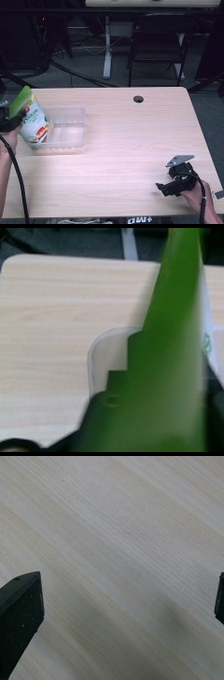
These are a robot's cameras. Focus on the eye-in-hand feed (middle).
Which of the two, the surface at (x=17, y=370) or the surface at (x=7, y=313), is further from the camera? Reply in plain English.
The surface at (x=7, y=313) is more distant.
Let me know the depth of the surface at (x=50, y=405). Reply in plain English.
Roughly 9.6 inches.
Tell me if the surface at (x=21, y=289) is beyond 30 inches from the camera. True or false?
False.
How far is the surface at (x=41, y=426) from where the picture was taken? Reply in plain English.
About 9.1 inches from the camera.
